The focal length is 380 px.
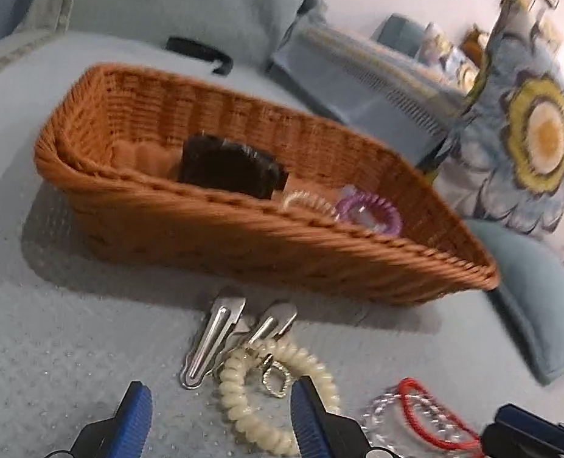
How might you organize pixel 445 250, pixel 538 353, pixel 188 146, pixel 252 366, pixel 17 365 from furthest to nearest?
pixel 538 353, pixel 445 250, pixel 188 146, pixel 252 366, pixel 17 365

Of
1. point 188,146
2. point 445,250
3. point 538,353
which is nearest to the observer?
point 188,146

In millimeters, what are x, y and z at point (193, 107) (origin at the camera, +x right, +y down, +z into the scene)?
(-67, -100, 287)

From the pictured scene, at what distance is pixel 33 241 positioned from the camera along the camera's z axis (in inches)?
6.37

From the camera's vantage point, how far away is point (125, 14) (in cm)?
87.8

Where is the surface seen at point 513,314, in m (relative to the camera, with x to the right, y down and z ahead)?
(0.296, 0.090, 0.397)

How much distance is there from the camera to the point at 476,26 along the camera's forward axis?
1.426 m

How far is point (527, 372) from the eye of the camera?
33.3 centimetres

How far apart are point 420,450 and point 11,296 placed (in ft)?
0.705

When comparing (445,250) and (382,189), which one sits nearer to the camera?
(445,250)

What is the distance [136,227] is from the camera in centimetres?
15.1

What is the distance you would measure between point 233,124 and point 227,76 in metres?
0.523

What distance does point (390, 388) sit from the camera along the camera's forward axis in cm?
18.9

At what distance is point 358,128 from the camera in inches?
27.45

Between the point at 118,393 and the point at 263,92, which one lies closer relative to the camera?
the point at 118,393

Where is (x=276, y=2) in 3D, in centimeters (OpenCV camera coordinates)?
(1.2, -72.4, 103.6)

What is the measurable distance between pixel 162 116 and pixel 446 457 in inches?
12.02

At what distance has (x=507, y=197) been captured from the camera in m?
0.478

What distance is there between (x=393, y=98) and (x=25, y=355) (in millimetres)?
702

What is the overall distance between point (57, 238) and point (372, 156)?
29.0cm

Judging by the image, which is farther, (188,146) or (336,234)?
(188,146)

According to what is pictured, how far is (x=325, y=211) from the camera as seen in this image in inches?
10.23

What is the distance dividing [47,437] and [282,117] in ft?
0.951
